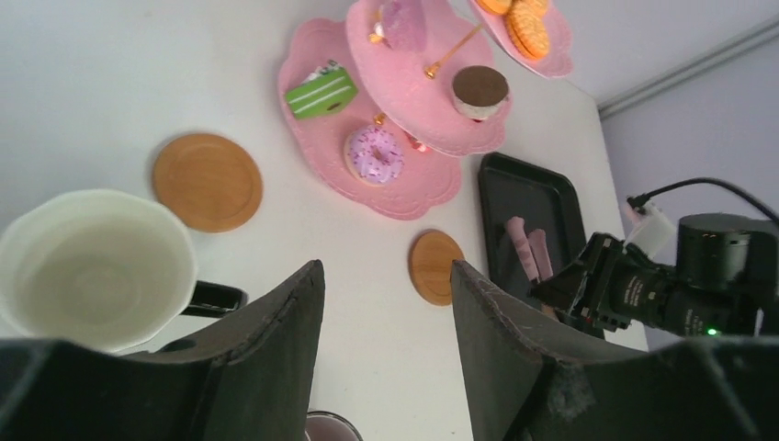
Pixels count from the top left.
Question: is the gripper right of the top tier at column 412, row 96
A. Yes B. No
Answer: B

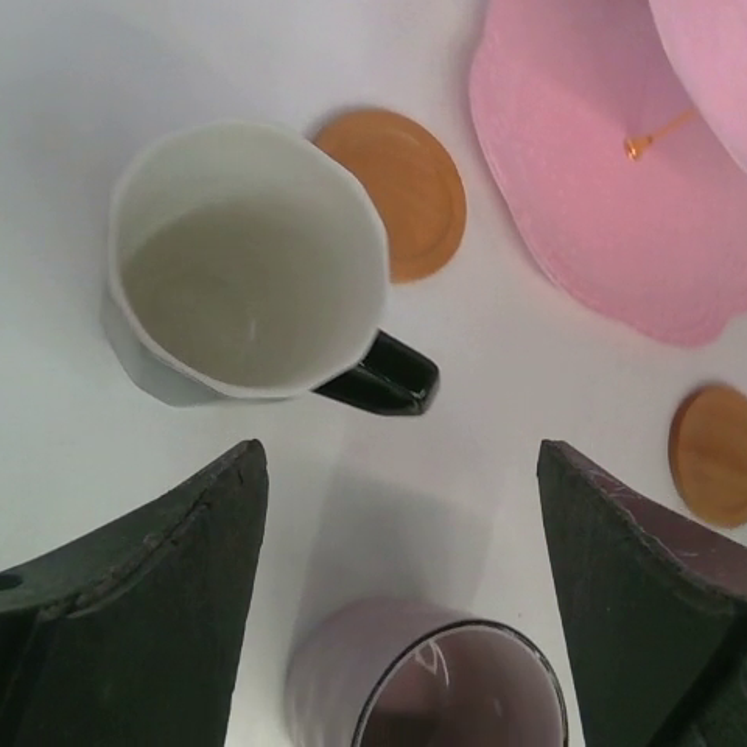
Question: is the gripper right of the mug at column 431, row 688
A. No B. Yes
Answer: A

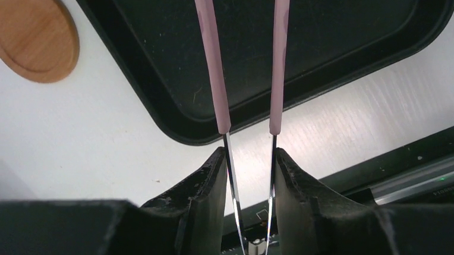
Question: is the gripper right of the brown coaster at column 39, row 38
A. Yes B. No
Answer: A

